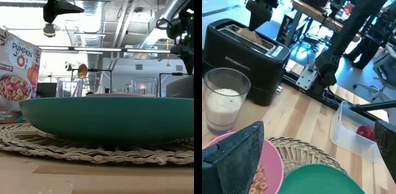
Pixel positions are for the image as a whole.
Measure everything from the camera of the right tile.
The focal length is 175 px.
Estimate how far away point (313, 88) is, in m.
0.67
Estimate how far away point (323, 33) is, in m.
3.24
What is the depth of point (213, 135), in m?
0.41
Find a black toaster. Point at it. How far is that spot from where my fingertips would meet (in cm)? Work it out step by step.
Where the fingertips would meet: pixel (320, 129), depth ≈ 11.0 cm
Black toaster: pixel (246, 56), depth ≈ 44.6 cm
Forward = object depth - fingertip depth = 44.6 - 11.0 = 33.6 cm
Right of the fingertips ≈ -15.7 cm
Down from the fingertips ≈ -12.6 cm
Straight-line distance = √(forward² + right² + down²) = √(33.6² + (-15.7)² + (-12.6)²) = 39.2 cm
